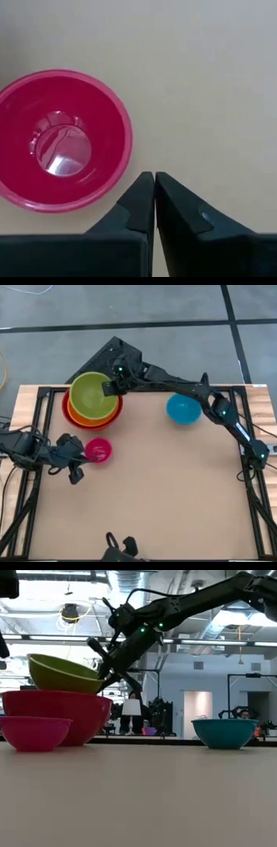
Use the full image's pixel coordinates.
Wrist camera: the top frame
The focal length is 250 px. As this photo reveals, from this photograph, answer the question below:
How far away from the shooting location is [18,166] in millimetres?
205

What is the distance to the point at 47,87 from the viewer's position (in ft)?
0.696

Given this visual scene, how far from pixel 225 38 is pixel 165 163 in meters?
0.190

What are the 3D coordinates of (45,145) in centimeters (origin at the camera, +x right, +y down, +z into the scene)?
(-8.6, 0.7, 22.8)

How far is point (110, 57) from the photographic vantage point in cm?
28.6

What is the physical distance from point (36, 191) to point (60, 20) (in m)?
0.202

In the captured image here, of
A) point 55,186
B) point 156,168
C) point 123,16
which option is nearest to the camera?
point 55,186

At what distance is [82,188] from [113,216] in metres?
0.149

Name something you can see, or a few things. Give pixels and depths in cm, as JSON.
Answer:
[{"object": "small pink bowl", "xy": [55, 140], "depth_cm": 23.1}]

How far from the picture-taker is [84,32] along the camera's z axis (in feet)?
0.948

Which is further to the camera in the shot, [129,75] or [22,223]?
[129,75]

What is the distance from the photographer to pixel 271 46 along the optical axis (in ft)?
1.122

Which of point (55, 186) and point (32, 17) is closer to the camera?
point (55, 186)

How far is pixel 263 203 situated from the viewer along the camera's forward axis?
0.272 meters

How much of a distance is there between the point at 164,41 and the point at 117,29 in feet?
0.193

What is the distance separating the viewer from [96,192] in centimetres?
19.1

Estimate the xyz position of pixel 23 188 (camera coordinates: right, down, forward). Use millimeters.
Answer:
(-89, 39, 189)

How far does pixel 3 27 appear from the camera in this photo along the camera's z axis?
0.886 ft
